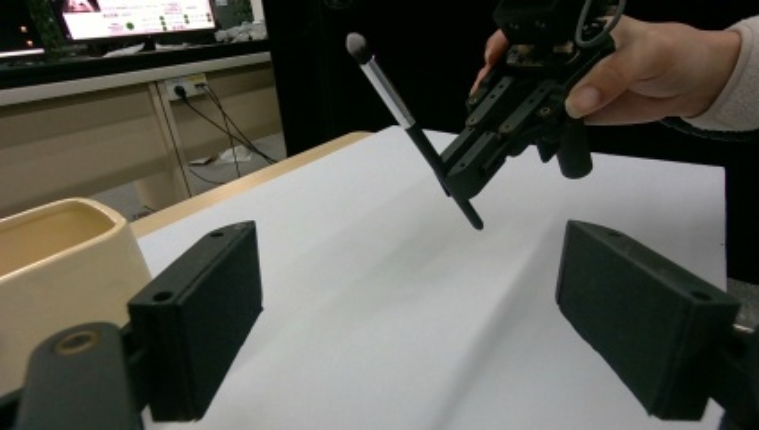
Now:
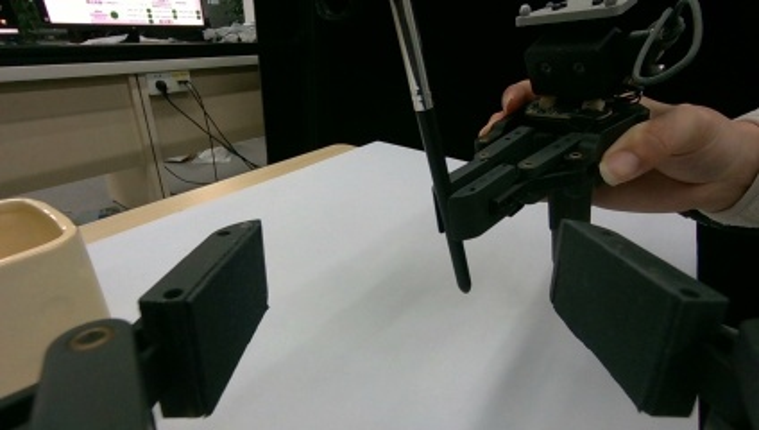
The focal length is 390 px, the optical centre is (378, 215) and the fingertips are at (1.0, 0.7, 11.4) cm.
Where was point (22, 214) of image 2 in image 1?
[76, 212]
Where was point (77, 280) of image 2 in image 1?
[131, 266]
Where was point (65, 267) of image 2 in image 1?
[119, 255]
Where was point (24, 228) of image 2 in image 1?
[79, 224]
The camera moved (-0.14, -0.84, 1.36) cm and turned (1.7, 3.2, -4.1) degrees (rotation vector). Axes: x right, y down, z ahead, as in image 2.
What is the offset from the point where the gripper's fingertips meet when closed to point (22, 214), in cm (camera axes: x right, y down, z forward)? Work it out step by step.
Same point in image 1: (76, 212)
Lens distortion: small
Without the rotation = (76, 212) rotated by (-1.7, -3.2, 4.1) degrees = (40, 200)
Shift in x = 40 - 22 = 18 px
Pixels from centre = 40 - 378 = -338 px
Depth = (focal length * move right - pixels from centre * move ahead) / shift = (390 * (-0.14) - (-338) * 1.36) / 18 = (-54.6 - (-459.68)) / 18 = 405.08 / 18 = 22.5 cm
Right of the camera ≈ -20.8 cm
Down from the camera ≈ -0.1 cm
From the fingertips = (right, down, depth) - fingertips = (-20.8, -0.1, 22.5) - (1.0, 0.7, 11.4) = (-21.8, -0.8, 11.1) cm
Would closing now pinch that exact spot? no
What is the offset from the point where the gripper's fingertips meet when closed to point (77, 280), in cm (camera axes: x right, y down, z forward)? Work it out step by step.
Same point in image 1: (131, 266)
Lens distortion: small
Without the rotation = (131, 266) rotated by (-1.7, -3.2, 4.1) degrees = (95, 261)
Shift in y = 261 - 280 = -19 px
Pixels from centre = 261 - 215 = 46 px
Depth = (focal length * move down - pixels from centre * move ahead) / shift = (390 * (-0.84) - 46 * 1.36) / (-19) = (-327.6 - 62.56) / (-19) = -390.16 / (-19) = 20.5 cm
Right of the camera ≈ -16.0 cm
Down from the camera ≈ 3.4 cm
From the fingertips = (right, down, depth) - fingertips = (-16.0, 3.4, 20.5) - (1.0, 0.7, 11.4) = (-17.0, 2.7, 9.1) cm
Would closing now pinch that exact spot? no
